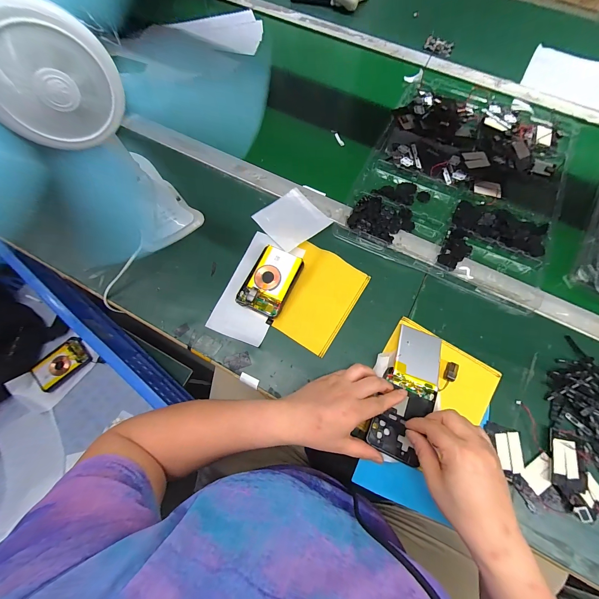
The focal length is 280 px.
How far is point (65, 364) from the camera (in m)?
0.58
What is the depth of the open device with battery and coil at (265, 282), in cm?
43.0
